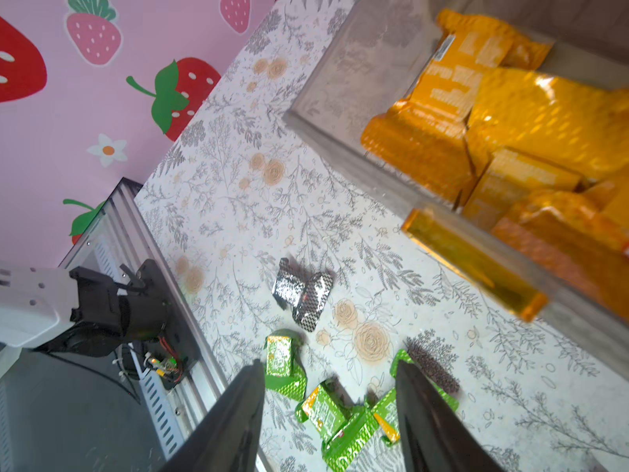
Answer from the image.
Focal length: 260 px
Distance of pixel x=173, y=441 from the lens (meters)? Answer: Estimated at 0.373 m.
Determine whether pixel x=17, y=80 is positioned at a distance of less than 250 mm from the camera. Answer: No.
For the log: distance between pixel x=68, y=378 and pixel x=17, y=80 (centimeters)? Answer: They're about 46.4 cm apart.
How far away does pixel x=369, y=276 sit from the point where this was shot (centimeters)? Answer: Roughly 30.8 cm from the viewpoint.
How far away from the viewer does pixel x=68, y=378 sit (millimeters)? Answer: About 504 mm from the camera.
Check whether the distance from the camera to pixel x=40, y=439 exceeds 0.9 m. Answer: No.
